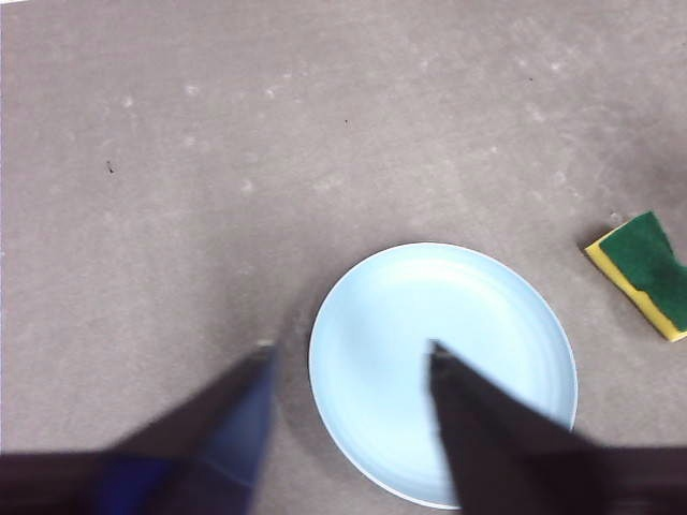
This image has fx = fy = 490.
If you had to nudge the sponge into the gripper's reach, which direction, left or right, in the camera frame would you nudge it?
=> left
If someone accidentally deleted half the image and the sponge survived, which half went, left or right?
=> left
